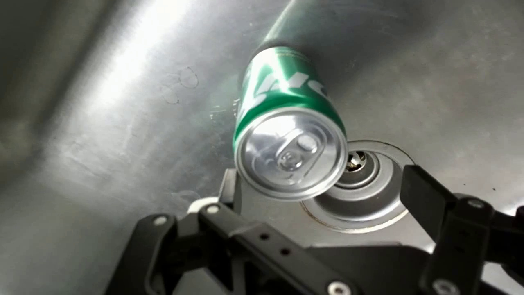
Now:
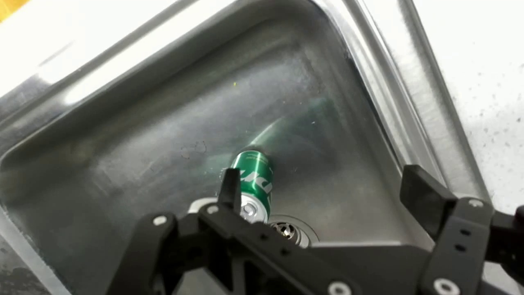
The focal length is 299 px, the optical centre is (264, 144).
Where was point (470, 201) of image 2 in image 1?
on the gripper
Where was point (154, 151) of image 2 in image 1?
[125, 108]
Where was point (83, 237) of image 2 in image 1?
[74, 258]
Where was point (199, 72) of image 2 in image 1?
out of view
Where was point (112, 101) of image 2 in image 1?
out of view
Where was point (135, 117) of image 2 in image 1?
[69, 62]
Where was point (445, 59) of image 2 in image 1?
out of view
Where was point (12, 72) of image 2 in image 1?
out of view
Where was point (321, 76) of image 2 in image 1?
out of view
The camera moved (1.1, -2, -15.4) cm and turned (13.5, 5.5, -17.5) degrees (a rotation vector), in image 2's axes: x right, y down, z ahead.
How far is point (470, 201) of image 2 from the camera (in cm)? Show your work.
Same point in image 1: it moves with the camera, so can't triangulate
Depth by eye ≈ 11.5 cm
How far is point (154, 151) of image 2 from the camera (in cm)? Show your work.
Same point in image 1: (125, 108)
Lens distortion: small
Without the rotation = (125, 108) rotated by (-13.5, -5.5, 17.5) degrees = (99, 132)
Shift in x = 99 − 154 = -55 px
Pixels from centre = 99 − 264 = -165 px
Depth = (focal length × move right − pixels from centre × move ahead) / shift = (299 × 1.1 − (-165) × (-15.4)) / (-55) = (328.9 − 2541) / (-55) = -2212.1 / (-55) = 40.2 cm
